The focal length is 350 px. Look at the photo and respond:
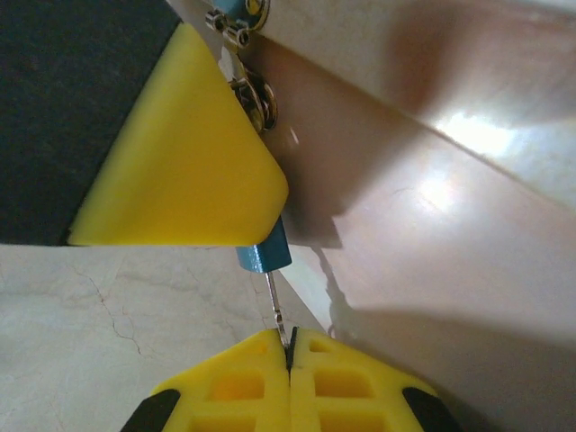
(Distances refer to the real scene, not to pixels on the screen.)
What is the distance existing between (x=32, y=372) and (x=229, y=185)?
0.232 m

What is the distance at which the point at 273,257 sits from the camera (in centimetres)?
8.2

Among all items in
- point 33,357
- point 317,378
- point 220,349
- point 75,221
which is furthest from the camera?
point 33,357

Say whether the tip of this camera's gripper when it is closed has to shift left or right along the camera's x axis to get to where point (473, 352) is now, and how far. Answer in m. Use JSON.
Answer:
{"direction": "right", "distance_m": 0.027}

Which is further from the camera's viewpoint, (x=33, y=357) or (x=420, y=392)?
(x=33, y=357)

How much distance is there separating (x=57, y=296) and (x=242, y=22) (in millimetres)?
242

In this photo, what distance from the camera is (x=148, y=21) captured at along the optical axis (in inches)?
1.99

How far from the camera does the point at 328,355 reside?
0.250ft

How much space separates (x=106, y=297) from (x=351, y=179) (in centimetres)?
21.6

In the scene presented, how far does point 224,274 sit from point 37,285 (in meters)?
0.152

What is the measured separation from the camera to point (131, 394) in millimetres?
187

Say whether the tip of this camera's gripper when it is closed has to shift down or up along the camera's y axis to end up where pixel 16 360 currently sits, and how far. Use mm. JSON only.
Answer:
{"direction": "down", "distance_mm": 57}

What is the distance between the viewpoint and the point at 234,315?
0.633 feet

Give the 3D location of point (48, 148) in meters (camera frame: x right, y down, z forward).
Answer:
(-0.032, -0.009, 0.048)

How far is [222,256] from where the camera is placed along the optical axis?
216 mm

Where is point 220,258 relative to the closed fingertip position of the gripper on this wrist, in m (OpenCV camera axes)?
(-0.040, -0.010, 0.123)

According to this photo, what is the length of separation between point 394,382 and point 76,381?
8.12 inches

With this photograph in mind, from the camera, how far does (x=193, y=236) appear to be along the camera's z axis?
64 mm

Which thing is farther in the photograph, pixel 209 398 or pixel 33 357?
pixel 33 357

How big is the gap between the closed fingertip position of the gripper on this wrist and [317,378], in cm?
2.3

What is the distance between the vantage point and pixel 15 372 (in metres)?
0.220

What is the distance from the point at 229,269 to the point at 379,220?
0.159 meters

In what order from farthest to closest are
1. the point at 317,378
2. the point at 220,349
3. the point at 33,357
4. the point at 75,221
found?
the point at 33,357
the point at 220,349
the point at 317,378
the point at 75,221

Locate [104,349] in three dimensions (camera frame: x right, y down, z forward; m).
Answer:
(-0.106, 0.079, 0.208)

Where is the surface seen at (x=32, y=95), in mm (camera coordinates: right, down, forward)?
(-33, -16, 46)

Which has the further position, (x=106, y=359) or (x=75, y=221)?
(x=106, y=359)

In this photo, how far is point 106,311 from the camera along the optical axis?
222mm
